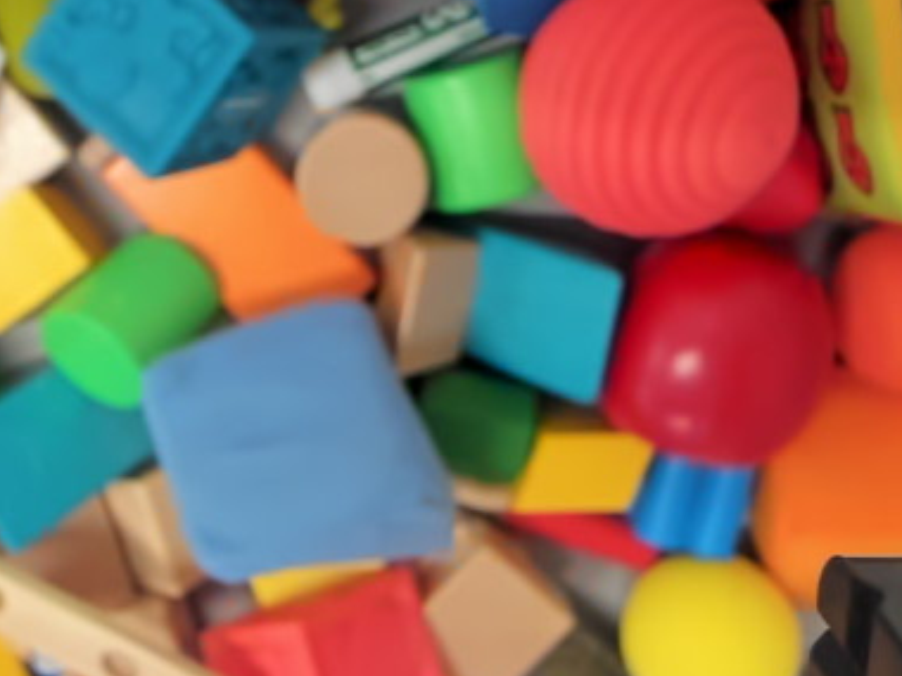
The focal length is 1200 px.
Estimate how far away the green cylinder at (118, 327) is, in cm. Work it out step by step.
Actual size ≈ 5.8 cm
Endpoints: (72, 379), (190, 249)
Size in pixels = √((190 - 72)² + (379 - 249)²) = 176 px
Depth = focal length × actual size / size in pixels = 1200 × 5.8 / 176 = 39.5 cm
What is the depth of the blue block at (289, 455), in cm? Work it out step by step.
Actual size ≈ 7.5 cm
Endpoints: (173, 494), (416, 413)
Size in pixels = √((416 - 173)² + (494 - 413)²) = 256 px
Depth = focal length × actual size / size in pixels = 1200 × 7.5 / 256 = 35.2 cm
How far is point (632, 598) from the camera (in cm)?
44.1
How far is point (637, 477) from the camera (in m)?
0.418
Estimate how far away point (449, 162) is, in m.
0.389
